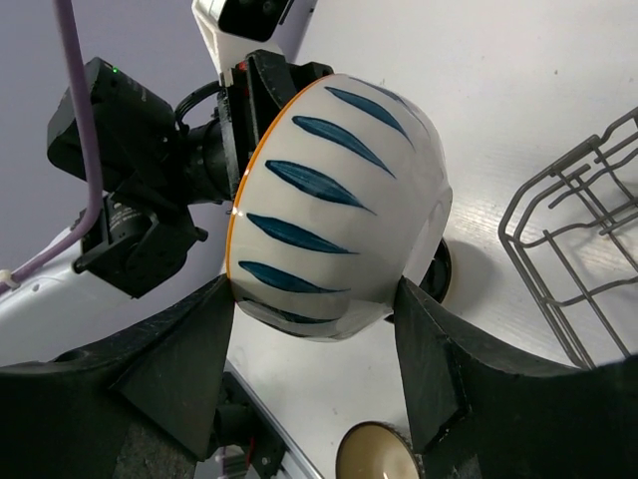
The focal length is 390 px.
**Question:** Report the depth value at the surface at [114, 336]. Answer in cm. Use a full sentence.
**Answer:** From where the picture was taken, the surface at [114, 336] is about 9.1 cm away.

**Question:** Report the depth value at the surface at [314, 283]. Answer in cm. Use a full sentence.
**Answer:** From where the picture was taken, the surface at [314, 283] is about 12.8 cm away.

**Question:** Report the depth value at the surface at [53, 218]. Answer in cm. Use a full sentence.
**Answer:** From where the picture was taken, the surface at [53, 218] is about 63.8 cm away.

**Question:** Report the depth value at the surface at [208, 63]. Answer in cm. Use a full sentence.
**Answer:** From where the picture was taken, the surface at [208, 63] is about 71.8 cm away.

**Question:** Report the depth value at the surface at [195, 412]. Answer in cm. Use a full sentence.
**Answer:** From where the picture was taken, the surface at [195, 412] is about 10.7 cm away.

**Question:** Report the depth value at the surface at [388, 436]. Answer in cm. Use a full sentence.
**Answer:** From where the picture was taken, the surface at [388, 436] is about 41.7 cm away.

